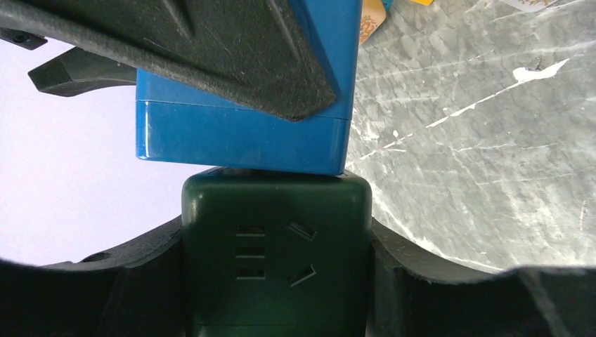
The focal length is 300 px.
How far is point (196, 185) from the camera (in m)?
0.085
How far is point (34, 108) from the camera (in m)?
0.542
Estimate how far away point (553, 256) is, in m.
0.222
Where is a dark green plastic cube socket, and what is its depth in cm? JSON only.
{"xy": [276, 236], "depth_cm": 8.6}
